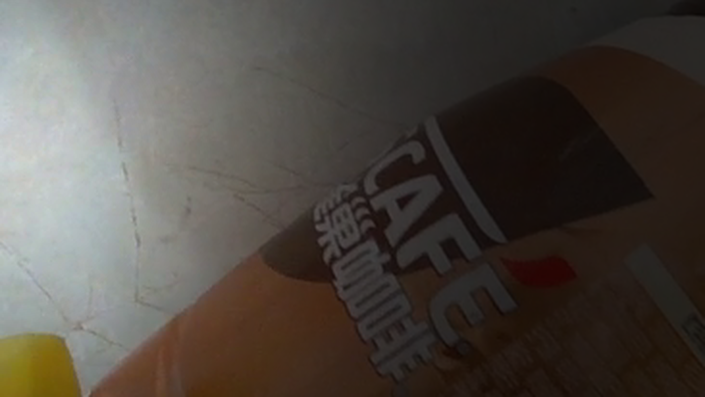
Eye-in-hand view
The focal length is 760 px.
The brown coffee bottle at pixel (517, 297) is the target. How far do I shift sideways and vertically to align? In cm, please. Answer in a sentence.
That's 0.7 cm right and 1.5 cm up.
